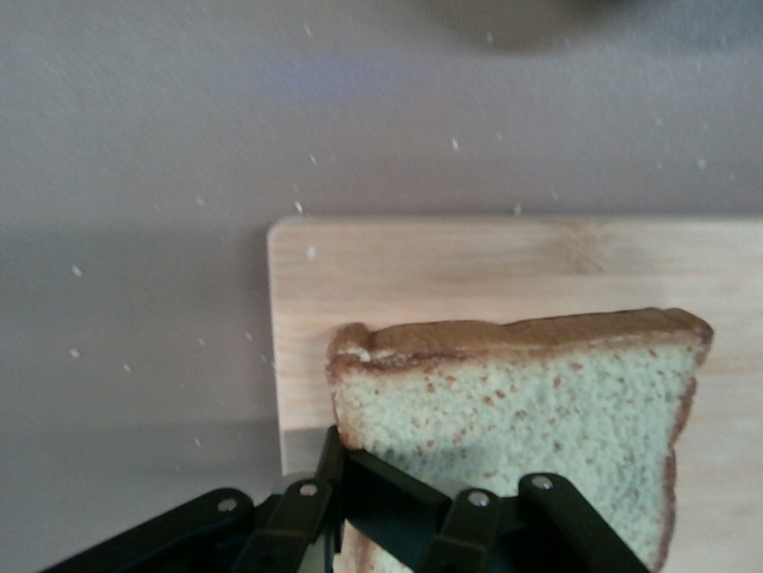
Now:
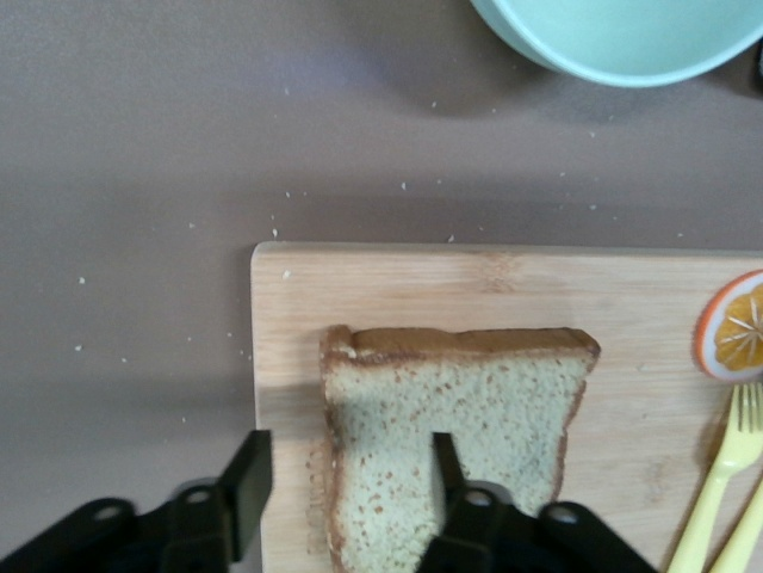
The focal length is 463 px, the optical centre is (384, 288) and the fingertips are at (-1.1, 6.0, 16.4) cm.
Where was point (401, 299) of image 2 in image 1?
[456, 283]
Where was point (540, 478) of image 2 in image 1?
[643, 515]
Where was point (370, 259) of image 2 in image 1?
[416, 234]
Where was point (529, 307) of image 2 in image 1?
[626, 291]
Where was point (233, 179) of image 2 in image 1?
[246, 141]
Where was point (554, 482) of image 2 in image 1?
[664, 521]
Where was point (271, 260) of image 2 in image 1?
[293, 237]
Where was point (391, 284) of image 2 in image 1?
[444, 265]
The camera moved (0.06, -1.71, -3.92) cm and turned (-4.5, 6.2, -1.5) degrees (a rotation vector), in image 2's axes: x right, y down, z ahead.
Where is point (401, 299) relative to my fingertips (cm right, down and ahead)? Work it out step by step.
In image 1: (456, 283)
Lens distortion: small
Corrected for the turn = (456, 283) rotated by (4.5, -6.2, 1.5) degrees = (406, 248)
Disparity in y = 248 − 299 = -51 px
Pixels from centre = 248 − 288 = -40 px
Depth = (focal length × move down − pixels from centre × move ahead) / disparity = (463 × (-1.71) − (-40) × (-3.92)) / (-51) = (-791.73 − 156.8) / (-51) = -948.53 / (-51) = 18.6 cm
Right of the camera = (x − centre x) × depth / focal length = (401 − 384) × 18.6 / 463 = 0.7 cm
Down from the camera = (y − centre y) × depth / focal length = (299 − 288) × 18.6 / 463 = 0.4 cm
From the fingertips = (right, down, depth) − fingertips = (0.7, 0.4, 18.6) − (-1.1, 6.0, 16.4) = (1.8, -5.6, 2.2) cm
Is that point where the fingertips would close? no
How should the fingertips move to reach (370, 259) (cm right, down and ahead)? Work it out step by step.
In image 1: (416, 234)
Lens distortion: small
Corrected for the turn = (416, 234) rotated by (4.5, -6.2, 1.5) degrees = (368, 197)
Disparity in y = 197 − 259 = -62 px
Pixels from centre = 197 − 288 = -91 px
Depth = (focal length × move down − pixels from centre × move ahead) / disparity = (463 × (-1.71) − (-91) × (-3.92)) / (-62) = (-791.73 − 356.72) / (-62) = -1148.45 / (-62) = 18.5 cm
Right of the camera = (x − centre x) × depth / focal length = (370 − 384) × 18.5 / 463 = -0.6 cm
Down from the camera = (y − centre y) × depth / focal length = (259 − 288) × 18.5 / 463 = -1.2 cm
From the fingertips = (right, down, depth) − fingertips = (-0.6, -1.2, 18.5) − (-1.1, 6.0, 16.4) = (0.5, -7.2, 2.1) cm
Is that point where the fingertips would close? no
